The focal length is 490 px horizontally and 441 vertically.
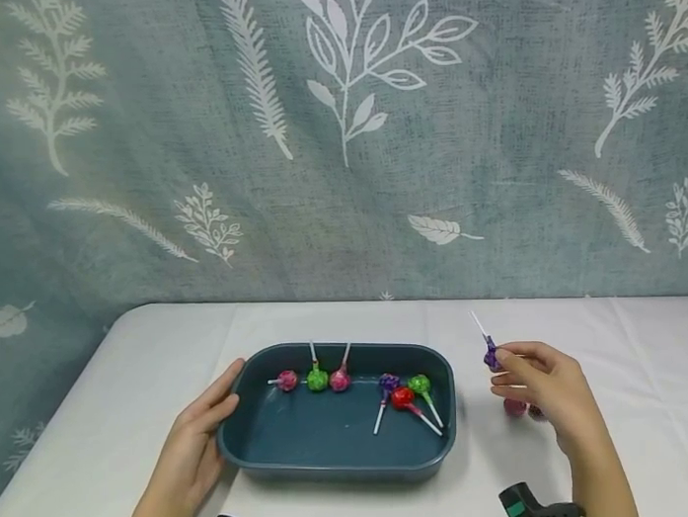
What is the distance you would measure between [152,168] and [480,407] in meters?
0.50

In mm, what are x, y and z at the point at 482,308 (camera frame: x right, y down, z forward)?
(208, 83, 717)

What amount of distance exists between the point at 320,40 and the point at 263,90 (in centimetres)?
9.4

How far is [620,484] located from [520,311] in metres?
0.36

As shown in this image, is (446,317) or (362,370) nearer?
(362,370)

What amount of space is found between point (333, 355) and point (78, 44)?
0.45 m

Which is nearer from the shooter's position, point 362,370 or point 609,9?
point 609,9

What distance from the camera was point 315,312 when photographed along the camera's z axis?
74.7cm

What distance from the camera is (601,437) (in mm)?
383

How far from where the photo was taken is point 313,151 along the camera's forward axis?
56.4 centimetres

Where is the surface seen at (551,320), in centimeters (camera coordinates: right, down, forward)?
(30.2, 10.1, 68.2)

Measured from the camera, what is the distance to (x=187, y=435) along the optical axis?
50.2 cm

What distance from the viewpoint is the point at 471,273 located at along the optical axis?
682mm

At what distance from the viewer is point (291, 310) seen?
0.76 metres

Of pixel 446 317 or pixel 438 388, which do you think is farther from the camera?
pixel 446 317

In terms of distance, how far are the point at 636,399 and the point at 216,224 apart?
583 mm

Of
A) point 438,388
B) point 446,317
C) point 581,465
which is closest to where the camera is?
point 581,465

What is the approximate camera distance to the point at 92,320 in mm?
747

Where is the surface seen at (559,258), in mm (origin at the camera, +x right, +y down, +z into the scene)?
(299, 0, 648)

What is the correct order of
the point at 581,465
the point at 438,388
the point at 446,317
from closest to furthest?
the point at 581,465 < the point at 438,388 < the point at 446,317

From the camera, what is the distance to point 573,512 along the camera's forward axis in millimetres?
378

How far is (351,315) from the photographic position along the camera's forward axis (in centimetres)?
73.0

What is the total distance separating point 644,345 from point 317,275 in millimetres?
465
